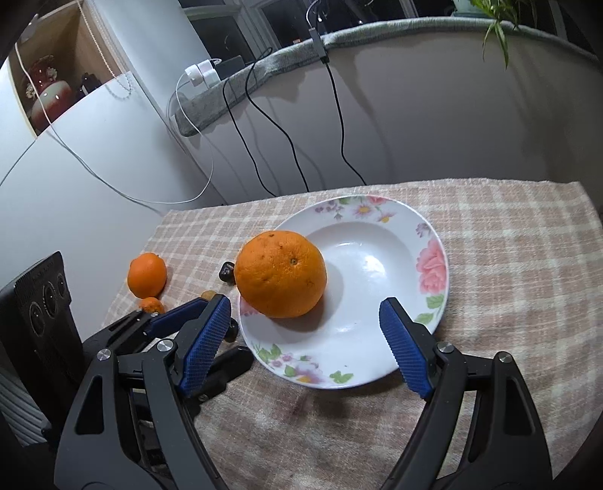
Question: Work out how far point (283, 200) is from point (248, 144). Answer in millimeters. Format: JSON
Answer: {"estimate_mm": 256}

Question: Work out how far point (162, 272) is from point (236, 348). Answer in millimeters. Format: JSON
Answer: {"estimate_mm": 278}

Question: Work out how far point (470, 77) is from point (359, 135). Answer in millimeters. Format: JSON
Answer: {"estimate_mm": 249}

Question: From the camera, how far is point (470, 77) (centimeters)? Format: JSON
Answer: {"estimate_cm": 23.4}

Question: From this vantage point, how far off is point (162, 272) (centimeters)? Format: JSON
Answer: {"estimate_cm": 31.9}

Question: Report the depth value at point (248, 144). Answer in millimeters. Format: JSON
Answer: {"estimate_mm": 505}

